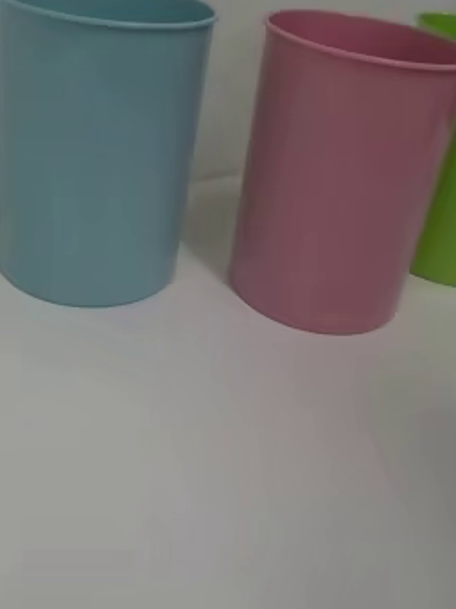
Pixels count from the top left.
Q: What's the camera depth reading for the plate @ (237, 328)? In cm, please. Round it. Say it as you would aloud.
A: not in this picture
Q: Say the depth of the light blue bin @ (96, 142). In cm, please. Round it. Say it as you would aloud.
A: forty-four centimetres
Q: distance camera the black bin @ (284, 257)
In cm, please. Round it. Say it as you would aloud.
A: no black bin visible
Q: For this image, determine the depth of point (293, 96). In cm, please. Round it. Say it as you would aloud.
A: forty-six centimetres
